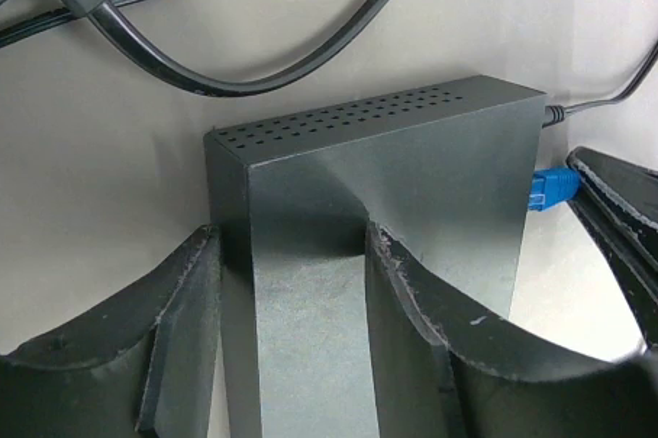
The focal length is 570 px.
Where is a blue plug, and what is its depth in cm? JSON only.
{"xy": [554, 186], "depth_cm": 20.6}
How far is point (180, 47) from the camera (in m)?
0.13
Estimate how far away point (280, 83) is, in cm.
13.6
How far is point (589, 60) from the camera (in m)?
0.21
